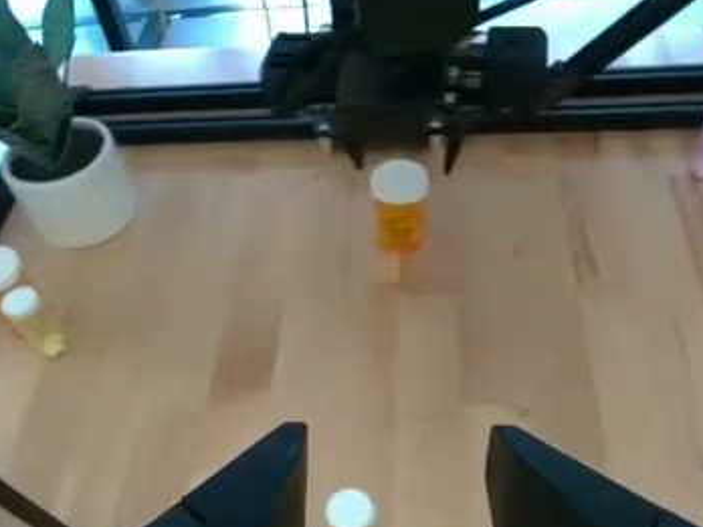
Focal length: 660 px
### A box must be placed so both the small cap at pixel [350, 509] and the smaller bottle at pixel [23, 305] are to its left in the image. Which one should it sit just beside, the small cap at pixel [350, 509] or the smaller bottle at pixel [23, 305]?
The small cap.

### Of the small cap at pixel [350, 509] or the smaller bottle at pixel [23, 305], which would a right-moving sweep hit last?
The small cap.

